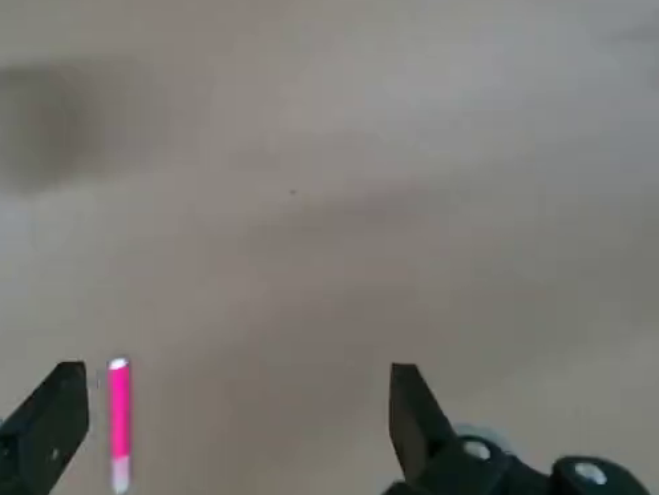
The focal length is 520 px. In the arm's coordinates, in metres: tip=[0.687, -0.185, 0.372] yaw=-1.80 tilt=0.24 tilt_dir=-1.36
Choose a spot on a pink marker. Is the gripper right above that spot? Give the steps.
Pink marker: at (117, 369)
Going straight down, the gripper lands at: (187, 245)
Error right in the picture ≈ -0.069 m
Error up in the picture ≈ -0.119 m
Picture right, in the arm's axes = (cos(yaw), sin(yaw)) = (cos(-1.80), sin(-1.80)) = (-0.227, -0.974)
Picture up, in the arm's axes = (-sin(yaw), cos(yaw)) = (0.974, -0.227)
Move = error right × picture right + error up × picture up = -0.069 × (-0.227, -0.974) + (-0.119) × (0.974, -0.227) = (-0.100, 0.094) m
New position = tip + move = (0.687, -0.185) + (-0.100, 0.094) = (0.587, -0.091) m
Distance to move = √((-0.100)² + 0.094²) = 0.137 m
Lined up (within 0.02 m)? 0.137 ≥ 0.02, so no
